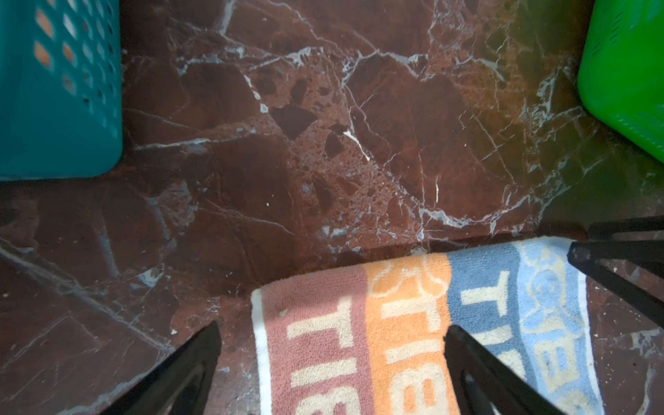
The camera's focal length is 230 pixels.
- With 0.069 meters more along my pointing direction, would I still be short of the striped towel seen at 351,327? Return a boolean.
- false
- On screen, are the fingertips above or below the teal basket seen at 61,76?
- The fingertips appear below the teal basket seen at 61,76 in the 2D image.
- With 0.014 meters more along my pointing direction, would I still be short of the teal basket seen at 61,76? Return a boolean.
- true
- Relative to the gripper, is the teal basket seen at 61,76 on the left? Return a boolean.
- true
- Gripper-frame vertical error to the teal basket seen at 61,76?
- For the arm to point straight at the teal basket seen at 61,76, its up/down shift in the tool frame is 0.089 meters up.
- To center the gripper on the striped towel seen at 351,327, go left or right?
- Right, that's it.
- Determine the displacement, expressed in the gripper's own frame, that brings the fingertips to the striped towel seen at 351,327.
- It's 0.015 meters to the right, 0.048 meters down and 0.043 meters forward in the gripper's frame.
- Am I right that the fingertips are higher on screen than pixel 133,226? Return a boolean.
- False.
